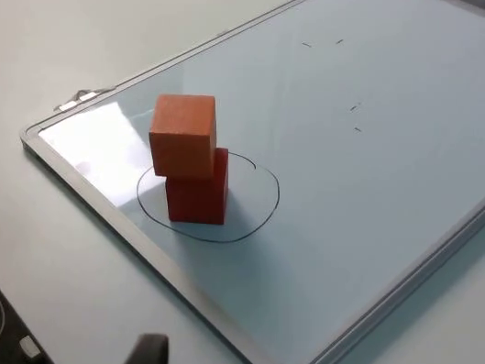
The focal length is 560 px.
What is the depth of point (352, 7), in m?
0.760
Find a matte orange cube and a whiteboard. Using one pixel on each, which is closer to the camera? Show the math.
Matte orange cube: pixel (182, 133), depth ~ 43.7 cm
Whiteboard: pixel (349, 92), depth ~ 63.3 cm
Compare the depths: 43.7 < 63.3
Answer: matte orange cube
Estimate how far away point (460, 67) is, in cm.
66.1
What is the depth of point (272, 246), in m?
0.490
